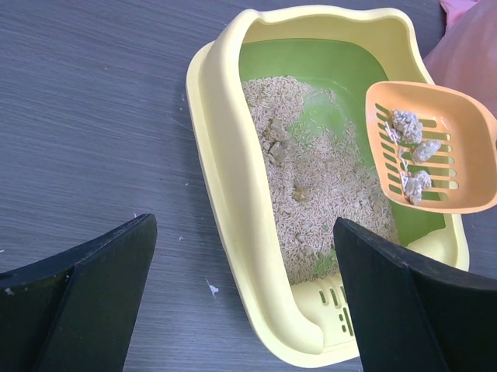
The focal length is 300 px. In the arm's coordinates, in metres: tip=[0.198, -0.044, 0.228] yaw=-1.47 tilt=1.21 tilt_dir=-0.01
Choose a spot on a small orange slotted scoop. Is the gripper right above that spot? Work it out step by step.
Small orange slotted scoop: at (461, 170)
Spot straight below the gripper: (191, 256)
Error right in the picture ≈ 0.189 m
Error up in the picture ≈ 0.057 m
Picture right, in the arm's axes = (cos(yaw), sin(yaw)) = (cos(-1.47), sin(-1.47)) = (0.101, -0.995)
Picture up, in the arm's axes = (-sin(yaw), cos(yaw)) = (0.995, 0.101)
Move = error right * picture right + error up * picture up = 0.189 * (0.101, -0.995) + 0.057 * (0.995, 0.101) = (0.076, -0.182) m
Goal = tip + move = (0.198, -0.044) + (0.076, -0.182) = (0.274, -0.226) m
Length of the move = sqrt(0.076^2 + (-0.182)^2) = 0.197 m
Lined up (within 0.02 m)? 0.197 >= 0.02, so no
